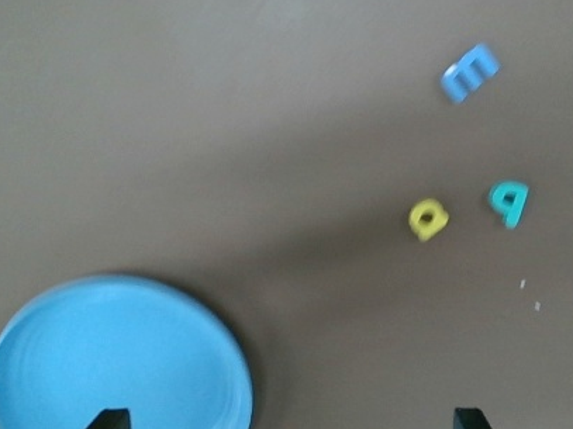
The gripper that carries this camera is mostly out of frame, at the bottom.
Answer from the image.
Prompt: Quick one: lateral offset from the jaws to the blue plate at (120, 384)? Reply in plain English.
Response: Estimate: 15.5 cm to the left.

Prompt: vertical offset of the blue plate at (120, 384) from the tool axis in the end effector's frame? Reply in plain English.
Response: Move 9.6 cm down.

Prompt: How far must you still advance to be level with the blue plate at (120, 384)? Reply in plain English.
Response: 25.9 cm ahead.

